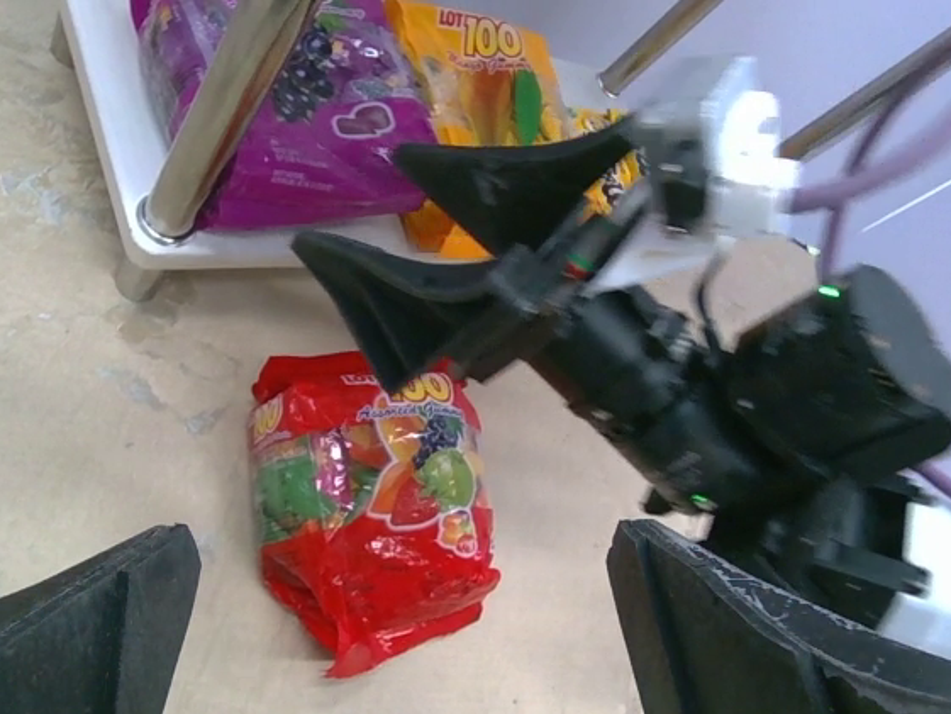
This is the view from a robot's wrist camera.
(1) Leave the rightmost of the two items and take the other. Which one gets taken, the small yellow packet seen at (480, 60) or the metal post seen at (202, 160)?
Solution: The metal post.
(2) Would shoving the purple bag seen at (311, 173) leftward bring it closer to the middle of the picture?
Solution: No.
(3) Tap the small yellow packet seen at (480, 60) on its side nearest the metal post seen at (202, 160). Does it scoot right or left as the camera sees it?
Solution: Right.
